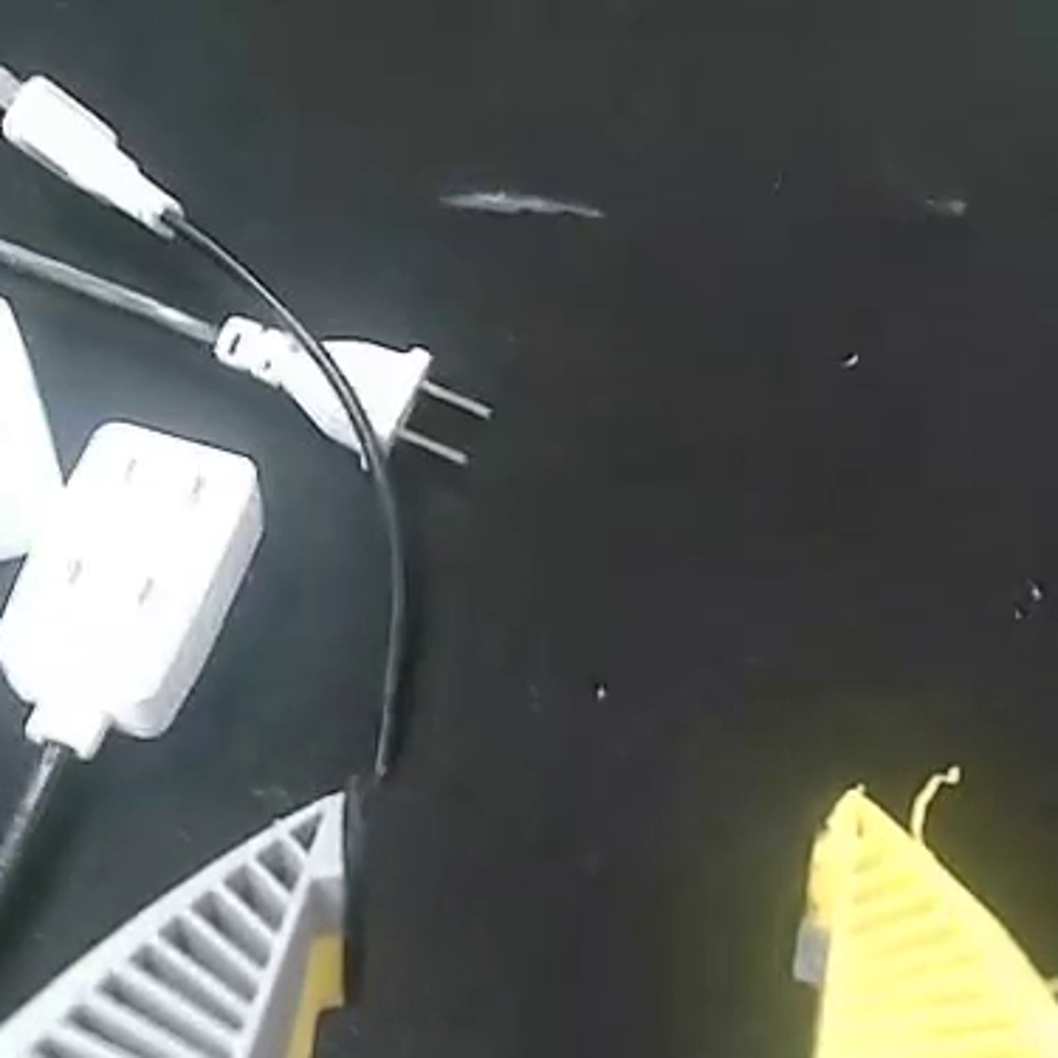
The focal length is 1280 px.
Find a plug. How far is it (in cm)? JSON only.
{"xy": [134, 571], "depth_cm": 20.6}
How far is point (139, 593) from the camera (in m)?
0.205
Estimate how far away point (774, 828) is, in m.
0.218
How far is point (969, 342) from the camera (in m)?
0.276
